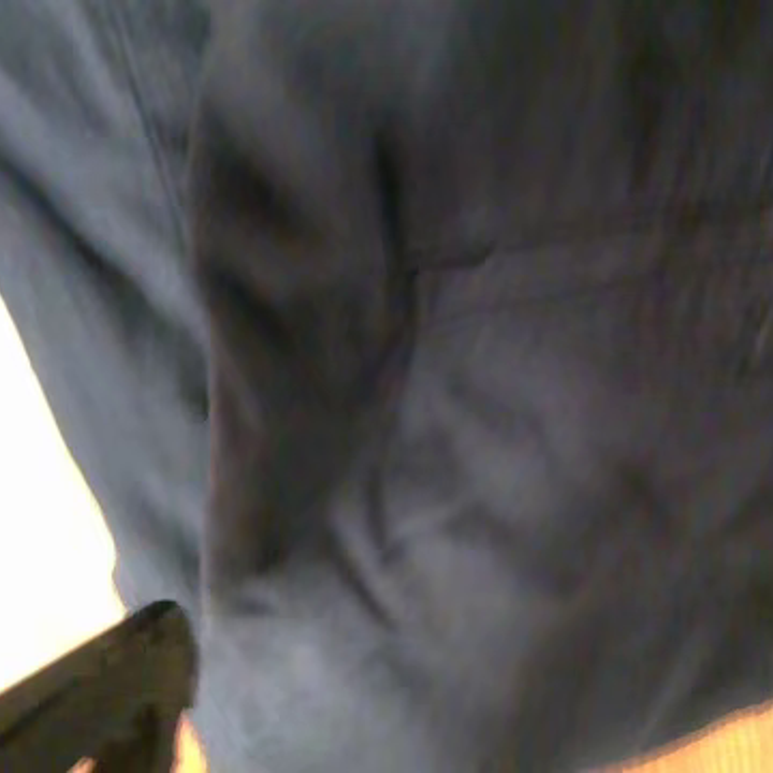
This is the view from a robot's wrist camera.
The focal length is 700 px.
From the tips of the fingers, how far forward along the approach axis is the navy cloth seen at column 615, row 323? Estimated 58 mm.
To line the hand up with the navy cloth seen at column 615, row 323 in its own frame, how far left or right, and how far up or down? Move the gripper 25 mm right and 23 mm up.
